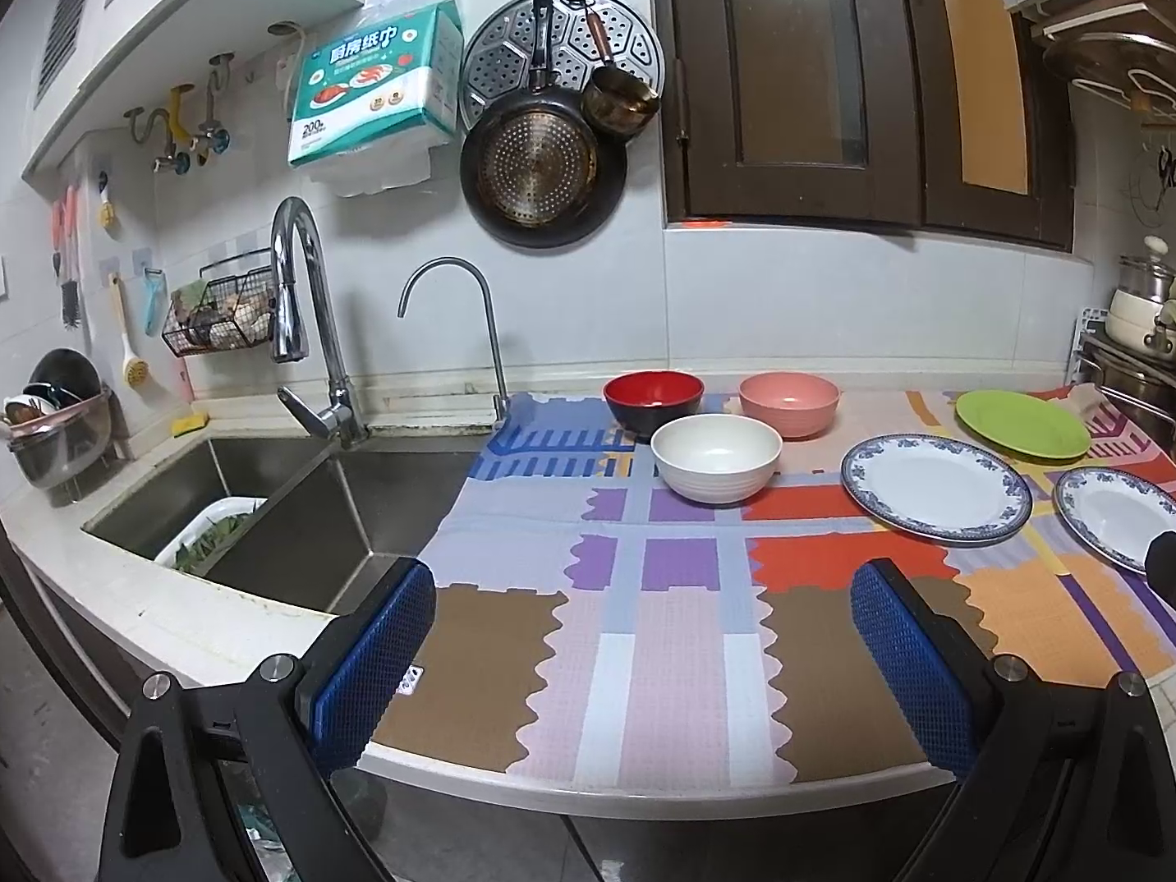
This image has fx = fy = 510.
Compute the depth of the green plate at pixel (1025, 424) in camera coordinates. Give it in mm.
about 569mm
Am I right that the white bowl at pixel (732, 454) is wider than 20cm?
no
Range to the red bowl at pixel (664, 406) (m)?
about 0.548m
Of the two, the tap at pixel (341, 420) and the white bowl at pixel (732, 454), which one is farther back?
the tap
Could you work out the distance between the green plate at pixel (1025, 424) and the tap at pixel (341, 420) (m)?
about 0.985m
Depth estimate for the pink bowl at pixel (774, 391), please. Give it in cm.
about 64.5cm
